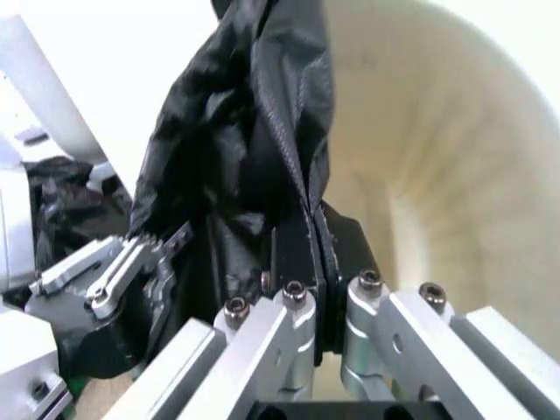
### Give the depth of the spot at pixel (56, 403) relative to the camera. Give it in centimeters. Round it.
12 centimeters.

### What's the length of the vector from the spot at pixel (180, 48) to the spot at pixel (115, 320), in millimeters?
470 millimeters.

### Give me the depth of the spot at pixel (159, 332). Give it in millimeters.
158 millimeters.

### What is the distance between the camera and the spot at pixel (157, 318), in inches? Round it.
6 inches.

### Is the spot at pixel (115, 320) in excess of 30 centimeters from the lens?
No.

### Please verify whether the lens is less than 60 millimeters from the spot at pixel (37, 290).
No.

